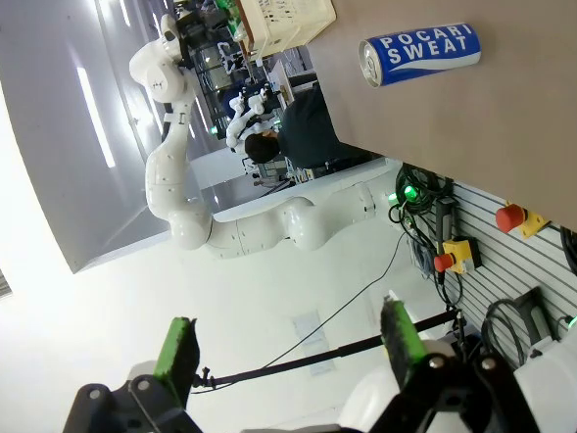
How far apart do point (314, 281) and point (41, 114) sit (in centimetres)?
226.8

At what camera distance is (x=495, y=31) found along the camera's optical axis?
0.942 feet

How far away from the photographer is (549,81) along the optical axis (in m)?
0.245

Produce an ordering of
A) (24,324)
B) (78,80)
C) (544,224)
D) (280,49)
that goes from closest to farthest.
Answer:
(544,224)
(280,49)
(24,324)
(78,80)

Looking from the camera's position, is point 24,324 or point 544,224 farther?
point 24,324

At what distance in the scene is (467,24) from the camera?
321 millimetres

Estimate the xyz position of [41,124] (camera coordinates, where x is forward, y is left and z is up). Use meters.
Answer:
(2.034, 1.764, 0.655)

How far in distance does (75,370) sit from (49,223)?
116.2cm

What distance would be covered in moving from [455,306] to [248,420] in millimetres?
2172

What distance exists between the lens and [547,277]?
0.495 meters

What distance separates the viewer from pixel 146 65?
2.615 feet

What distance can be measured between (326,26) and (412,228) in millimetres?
607

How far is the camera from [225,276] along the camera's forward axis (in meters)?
2.098

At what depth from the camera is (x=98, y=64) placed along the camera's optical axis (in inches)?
125.23

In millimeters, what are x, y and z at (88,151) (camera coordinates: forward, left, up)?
(2692, 1730, 565)

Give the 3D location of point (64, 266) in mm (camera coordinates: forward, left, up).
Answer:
(1974, 1467, -327)

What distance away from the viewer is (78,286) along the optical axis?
202.1 centimetres

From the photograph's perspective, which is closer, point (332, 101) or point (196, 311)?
point (332, 101)

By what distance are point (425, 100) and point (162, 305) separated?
2041 mm

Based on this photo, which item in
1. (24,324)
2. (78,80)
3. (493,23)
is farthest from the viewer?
(78,80)

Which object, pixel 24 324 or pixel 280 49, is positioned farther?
pixel 24 324

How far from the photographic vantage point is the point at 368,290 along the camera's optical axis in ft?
7.421

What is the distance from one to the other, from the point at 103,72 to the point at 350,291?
10.928 ft
